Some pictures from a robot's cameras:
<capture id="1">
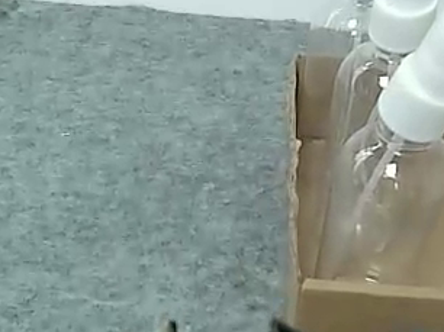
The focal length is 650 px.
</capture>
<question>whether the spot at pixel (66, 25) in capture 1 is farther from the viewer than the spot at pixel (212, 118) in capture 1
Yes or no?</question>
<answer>Yes.</answer>
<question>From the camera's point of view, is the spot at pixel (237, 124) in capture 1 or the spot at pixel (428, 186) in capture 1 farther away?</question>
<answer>The spot at pixel (237, 124) in capture 1.</answer>
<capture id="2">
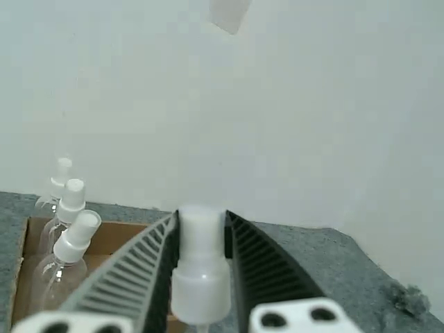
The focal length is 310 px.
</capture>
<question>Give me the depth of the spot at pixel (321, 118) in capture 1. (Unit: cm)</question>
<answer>34.3 centimeters.</answer>
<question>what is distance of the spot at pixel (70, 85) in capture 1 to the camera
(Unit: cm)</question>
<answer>39.3 centimeters.</answer>
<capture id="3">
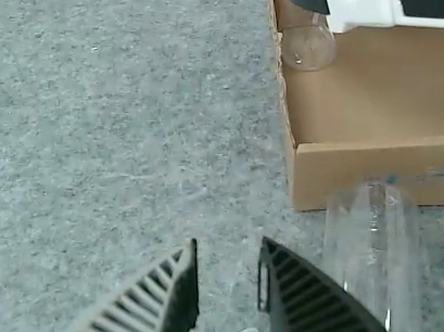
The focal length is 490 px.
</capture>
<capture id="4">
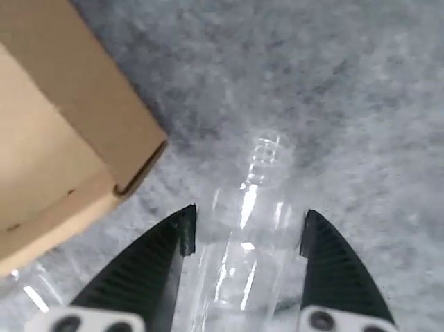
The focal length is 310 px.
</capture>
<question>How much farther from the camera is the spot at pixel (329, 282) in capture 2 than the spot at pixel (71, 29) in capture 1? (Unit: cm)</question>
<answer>11.0 centimeters.</answer>
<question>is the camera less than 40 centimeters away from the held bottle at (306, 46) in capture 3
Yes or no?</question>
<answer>Yes.</answer>
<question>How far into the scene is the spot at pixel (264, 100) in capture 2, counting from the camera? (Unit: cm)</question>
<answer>52.2 centimeters.</answer>
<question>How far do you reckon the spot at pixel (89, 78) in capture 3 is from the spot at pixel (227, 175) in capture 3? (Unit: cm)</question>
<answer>12.3 centimeters.</answer>
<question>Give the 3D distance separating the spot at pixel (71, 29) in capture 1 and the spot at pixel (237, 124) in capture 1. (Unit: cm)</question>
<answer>14.0 centimeters.</answer>
